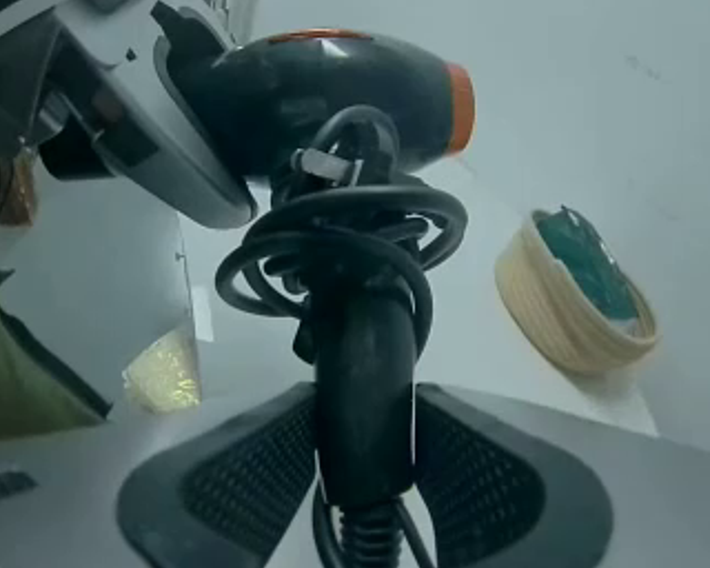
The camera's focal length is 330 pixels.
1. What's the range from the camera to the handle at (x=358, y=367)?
0.106 m
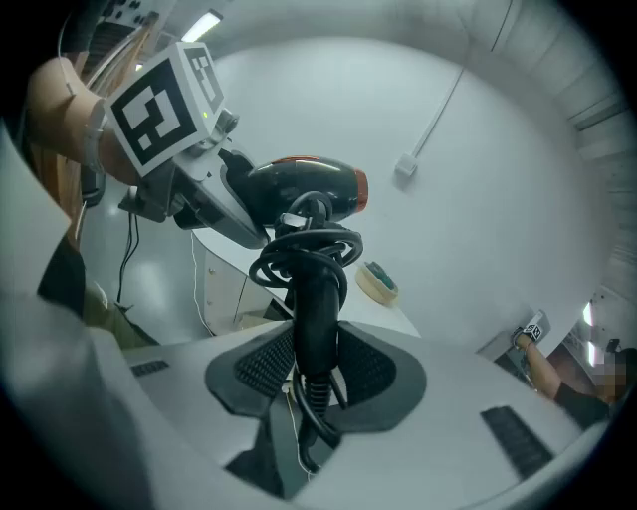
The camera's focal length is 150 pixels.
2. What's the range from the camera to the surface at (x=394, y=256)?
0.756 m
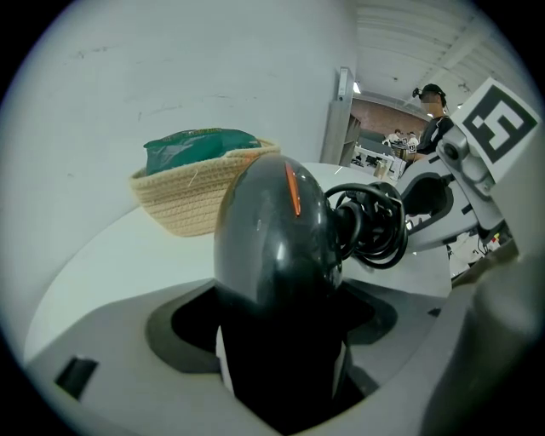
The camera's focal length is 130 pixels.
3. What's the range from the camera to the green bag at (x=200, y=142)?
0.125 m
